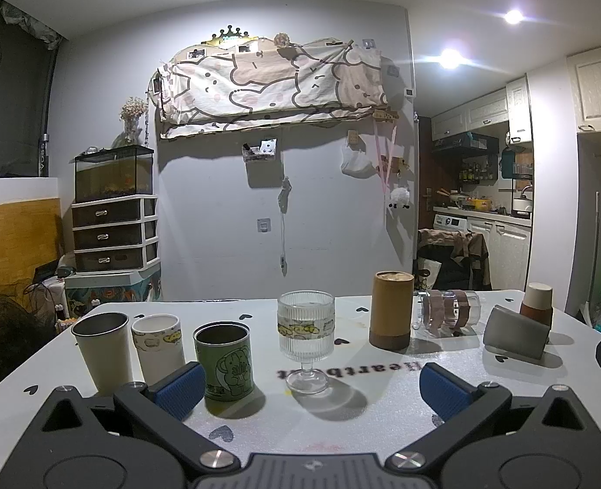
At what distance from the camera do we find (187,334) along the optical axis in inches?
22.26

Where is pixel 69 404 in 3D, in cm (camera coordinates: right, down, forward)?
(-7.0, 4.4, 6.9)

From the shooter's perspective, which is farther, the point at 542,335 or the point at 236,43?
the point at 236,43

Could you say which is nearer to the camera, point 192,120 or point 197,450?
point 197,450

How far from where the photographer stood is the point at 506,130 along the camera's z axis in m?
2.291

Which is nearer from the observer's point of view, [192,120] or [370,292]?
[192,120]

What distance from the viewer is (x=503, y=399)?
0.238ft

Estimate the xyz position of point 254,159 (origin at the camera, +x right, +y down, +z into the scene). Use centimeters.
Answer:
(-18.3, -34.7, 127.1)

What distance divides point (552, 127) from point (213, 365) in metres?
2.178

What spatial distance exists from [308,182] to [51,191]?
1.208m

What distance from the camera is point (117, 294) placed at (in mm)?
1023

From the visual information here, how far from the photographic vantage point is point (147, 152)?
1.183m

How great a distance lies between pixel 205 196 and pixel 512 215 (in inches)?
80.88

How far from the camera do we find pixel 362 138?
4.228ft

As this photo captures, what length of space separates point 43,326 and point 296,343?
95.8 cm

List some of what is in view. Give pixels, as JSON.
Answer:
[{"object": "ribbed stemmed glass", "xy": [307, 339]}]

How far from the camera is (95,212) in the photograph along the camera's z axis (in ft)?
3.466

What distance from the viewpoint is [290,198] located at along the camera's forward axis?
4.329 ft
